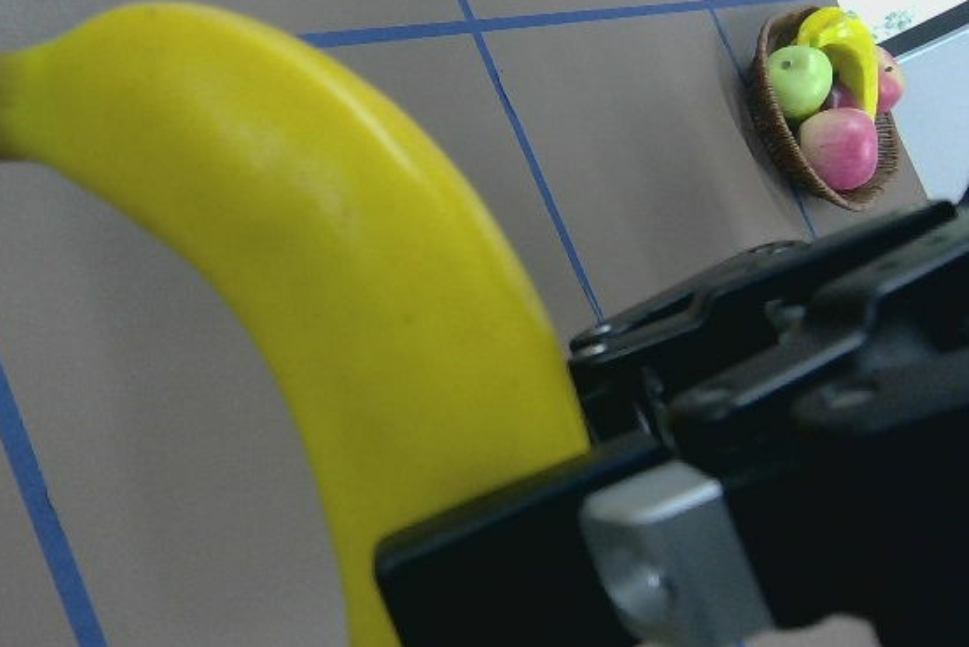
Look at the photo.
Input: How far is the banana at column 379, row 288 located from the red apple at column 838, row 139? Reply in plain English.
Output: The distance from the banana at column 379, row 288 to the red apple at column 838, row 139 is 83.8cm.
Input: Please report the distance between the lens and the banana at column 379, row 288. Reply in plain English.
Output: The banana at column 379, row 288 has a depth from the camera of 10.2cm.
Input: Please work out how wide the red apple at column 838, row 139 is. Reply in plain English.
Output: Side to side, the width of the red apple at column 838, row 139 is about 7.0cm.
